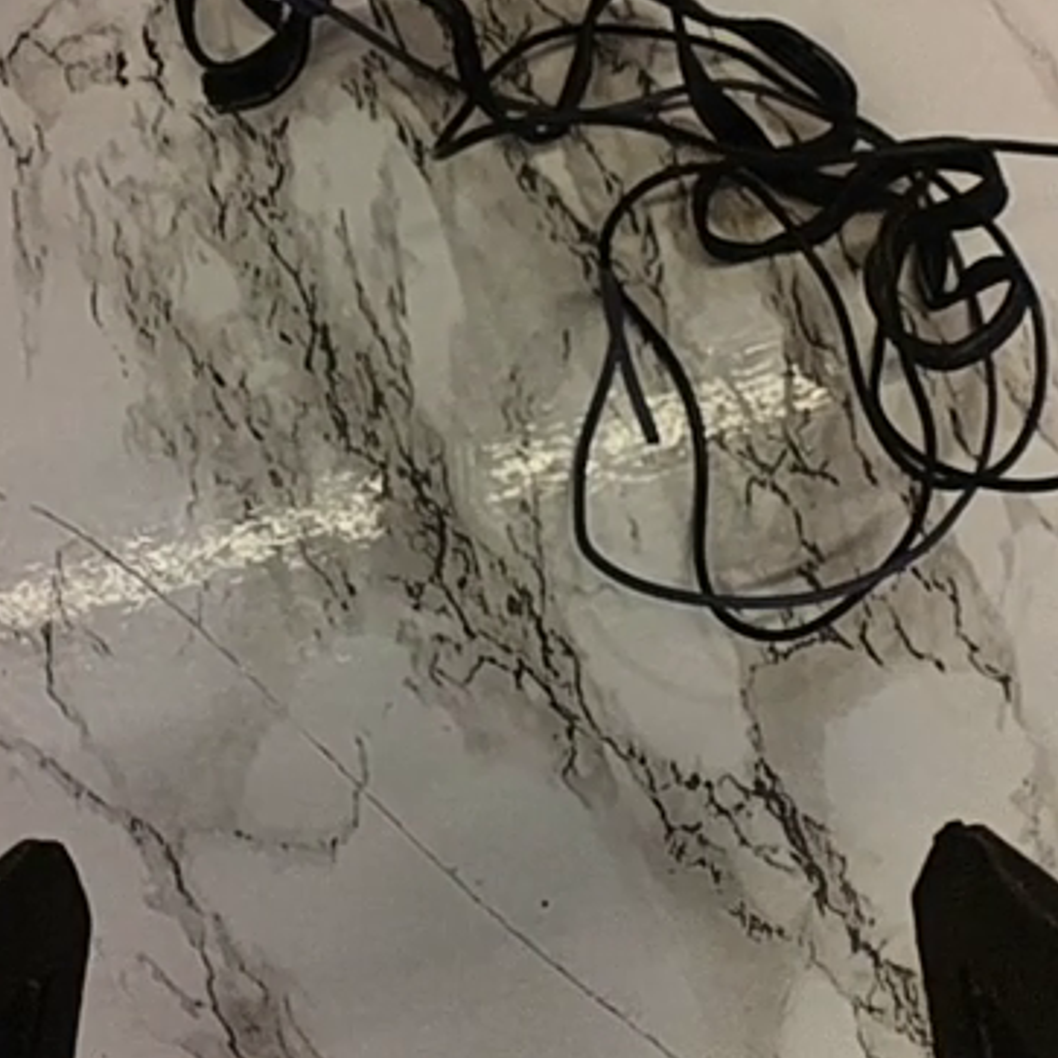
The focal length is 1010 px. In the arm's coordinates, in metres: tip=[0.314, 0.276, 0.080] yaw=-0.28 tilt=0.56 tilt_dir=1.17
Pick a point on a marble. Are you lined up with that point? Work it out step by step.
Marble: at (109, 511)
Where the gripper would land: (473, 752)
Error right in the picture ≈ -0.062 m
Error up in the picture ≈ 0.041 m
Picture right, in the arm's axes = (cos(yaw), sin(yaw)) = (cos(-0.28), sin(-0.28)) = (0.961, -0.276)
Picture up, in the arm's axes = (-sin(yaw), cos(yaw)) = (0.276, 0.961)
Move = error right × picture right + error up × picture up = -0.062 × (0.961, -0.276) + 0.041 × (0.276, 0.961) = (-0.048, 0.057) m
Goal = tip + move = (0.314, 0.276) + (-0.048, 0.057) = (0.266, 0.333) m
Distance to move = √((-0.048)² + 0.057²) = 0.075 m
Lined up (within 0.02 m)? 0.075 ≥ 0.02, so no
